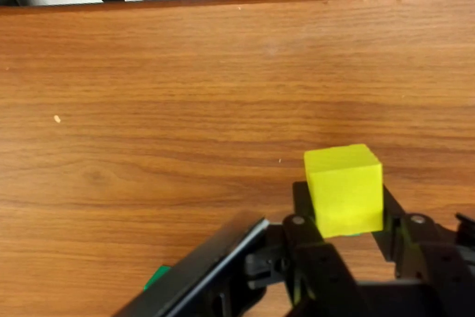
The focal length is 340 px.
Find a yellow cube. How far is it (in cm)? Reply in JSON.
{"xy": [347, 198], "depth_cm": 14.3}
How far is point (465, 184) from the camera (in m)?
0.234
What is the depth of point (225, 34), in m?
0.227
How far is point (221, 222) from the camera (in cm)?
26.0
